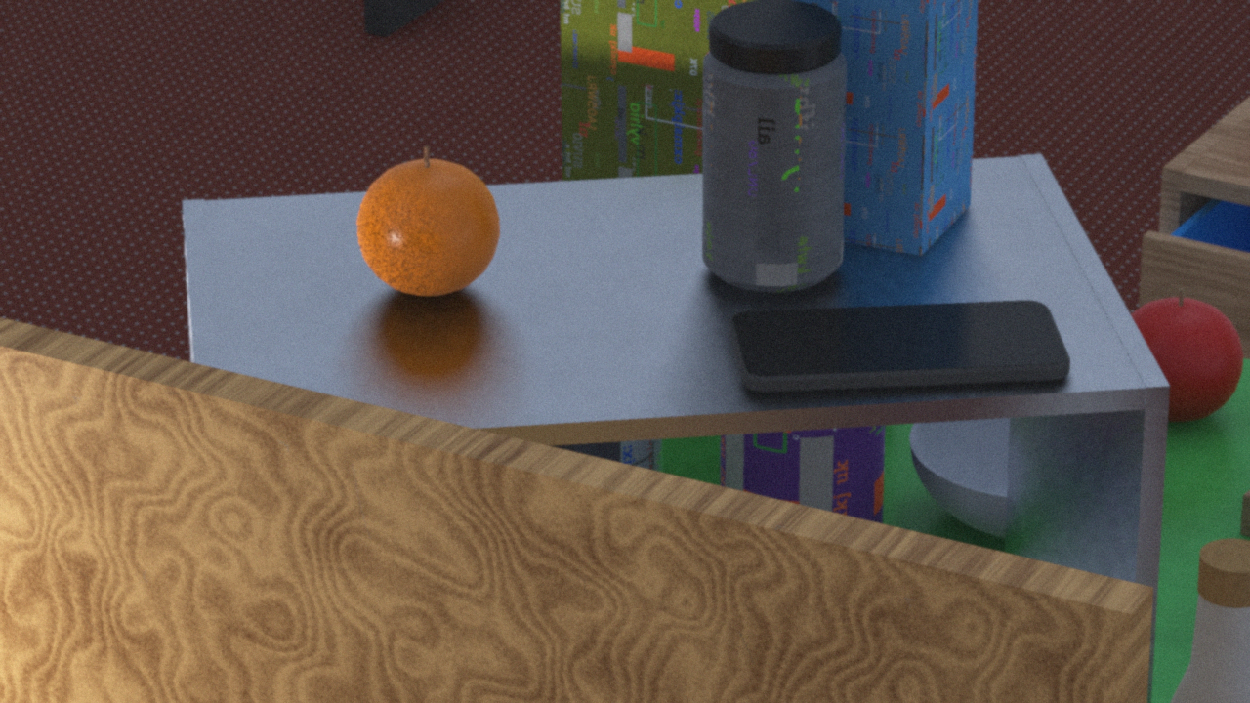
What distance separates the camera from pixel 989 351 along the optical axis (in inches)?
74.00

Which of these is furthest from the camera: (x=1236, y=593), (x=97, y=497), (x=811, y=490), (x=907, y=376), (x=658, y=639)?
(x=811, y=490)

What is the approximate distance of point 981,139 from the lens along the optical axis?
5040 millimetres

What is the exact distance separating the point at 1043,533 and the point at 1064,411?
0.808 feet

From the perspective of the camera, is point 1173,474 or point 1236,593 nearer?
point 1236,593

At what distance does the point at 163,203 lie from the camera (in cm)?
487.6

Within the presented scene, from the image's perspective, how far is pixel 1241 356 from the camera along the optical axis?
235.9 cm

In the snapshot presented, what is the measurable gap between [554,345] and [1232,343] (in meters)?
0.58

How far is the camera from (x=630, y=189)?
6.784ft

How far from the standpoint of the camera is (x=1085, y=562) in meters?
2.01

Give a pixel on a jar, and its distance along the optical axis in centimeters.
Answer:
[773,145], 191.9 centimeters

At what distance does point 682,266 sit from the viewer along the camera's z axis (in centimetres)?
198.5

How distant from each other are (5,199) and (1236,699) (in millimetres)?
3298

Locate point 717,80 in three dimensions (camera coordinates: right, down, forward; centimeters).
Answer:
(4.3, -12.5, 192.0)

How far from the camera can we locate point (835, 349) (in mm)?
1883

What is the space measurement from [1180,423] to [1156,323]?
0.07 meters

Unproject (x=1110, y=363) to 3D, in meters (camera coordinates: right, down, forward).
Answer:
(0.220, 0.006, 1.887)

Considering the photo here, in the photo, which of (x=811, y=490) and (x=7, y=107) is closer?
(x=811, y=490)
